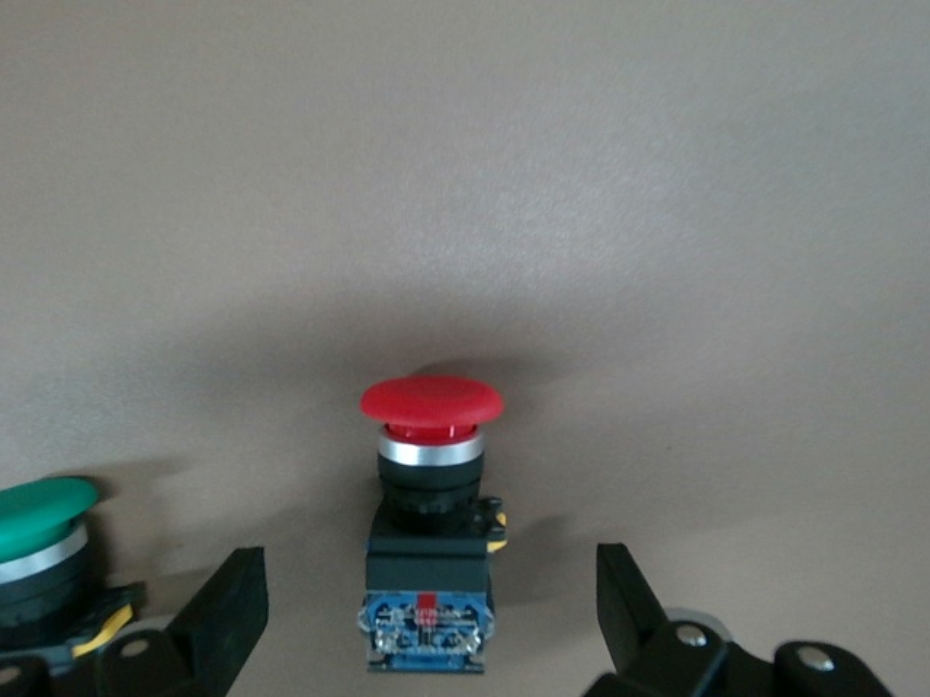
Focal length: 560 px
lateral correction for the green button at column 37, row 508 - Left
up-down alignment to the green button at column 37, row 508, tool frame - 15 millimeters up
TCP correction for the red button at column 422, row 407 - 2 millimeters left, 46 millimeters up
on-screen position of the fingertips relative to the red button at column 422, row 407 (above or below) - Below
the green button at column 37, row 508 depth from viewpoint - 159 millimeters
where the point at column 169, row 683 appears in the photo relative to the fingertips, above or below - Below
